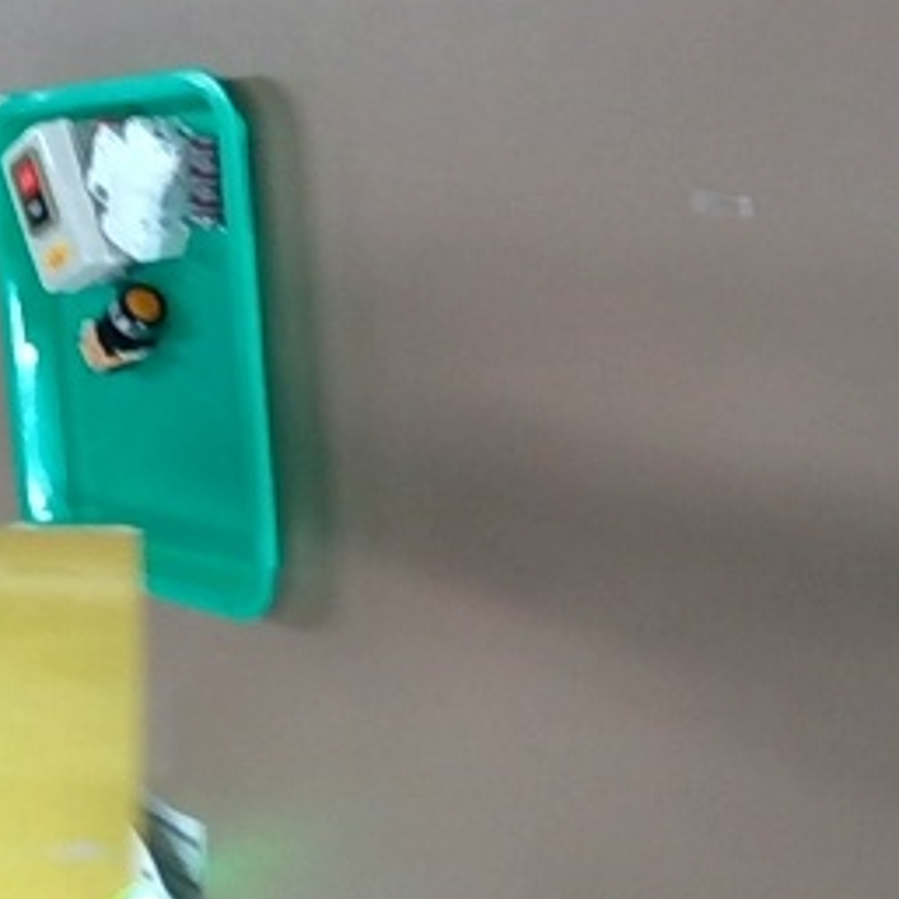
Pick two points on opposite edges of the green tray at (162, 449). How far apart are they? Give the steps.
Actual size ≈ 34.0 cm
Edge pixels: (107, 82), (161, 596)
Size in the image = √((161 − 107)² + (596 − 82)²) = 517 px
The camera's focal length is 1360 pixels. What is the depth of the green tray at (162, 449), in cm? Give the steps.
Depth = focal length × actual size ÷ size in the image = 1360 × 34.0 ÷ 517 = 89.4 cm
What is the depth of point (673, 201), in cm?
60.8
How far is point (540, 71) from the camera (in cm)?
64.4
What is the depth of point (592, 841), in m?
0.718
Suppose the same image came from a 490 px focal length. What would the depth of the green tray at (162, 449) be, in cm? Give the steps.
Depth = focal length × actual size ÷ size in the image = 490 × 34.0 ÷ 517 = 32.2 cm
